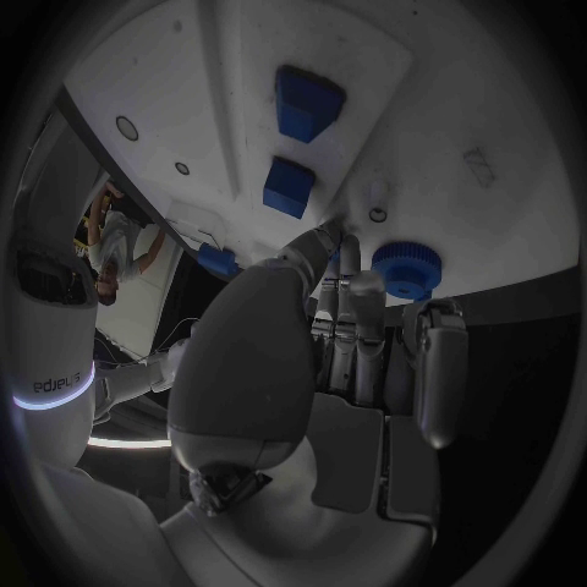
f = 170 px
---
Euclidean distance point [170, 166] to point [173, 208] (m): 0.077
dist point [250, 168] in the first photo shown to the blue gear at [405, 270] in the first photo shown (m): 0.123
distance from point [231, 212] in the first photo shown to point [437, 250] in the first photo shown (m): 0.179
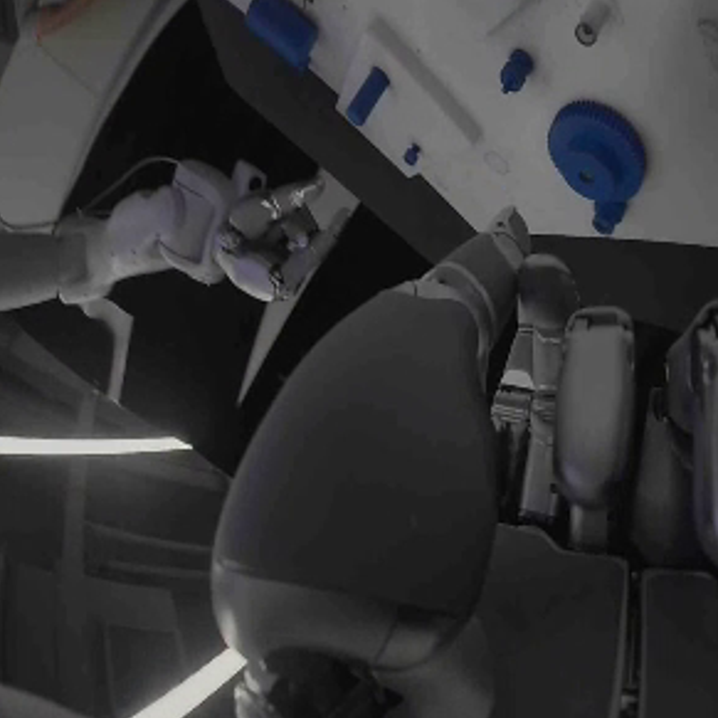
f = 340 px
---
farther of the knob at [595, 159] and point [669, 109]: knob at [595, 159]
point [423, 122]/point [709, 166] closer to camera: point [709, 166]
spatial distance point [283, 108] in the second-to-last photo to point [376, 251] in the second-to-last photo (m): 0.121
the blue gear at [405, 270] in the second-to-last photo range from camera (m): 0.114
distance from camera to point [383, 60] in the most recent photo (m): 0.205
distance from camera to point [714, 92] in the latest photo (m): 0.063
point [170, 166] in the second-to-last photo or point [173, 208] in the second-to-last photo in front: point [170, 166] in the second-to-last photo
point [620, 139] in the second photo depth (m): 0.118
